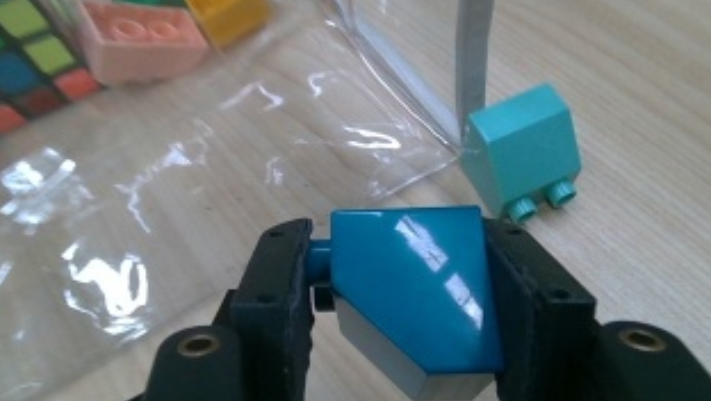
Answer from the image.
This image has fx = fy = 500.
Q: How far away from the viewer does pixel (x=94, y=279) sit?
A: 19.0 centimetres
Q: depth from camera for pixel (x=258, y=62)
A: 23.4 centimetres
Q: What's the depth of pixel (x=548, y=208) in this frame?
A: 18.5 centimetres
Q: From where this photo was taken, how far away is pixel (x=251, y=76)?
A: 23.0 centimetres
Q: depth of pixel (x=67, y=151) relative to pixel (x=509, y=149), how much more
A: 5.4 centimetres
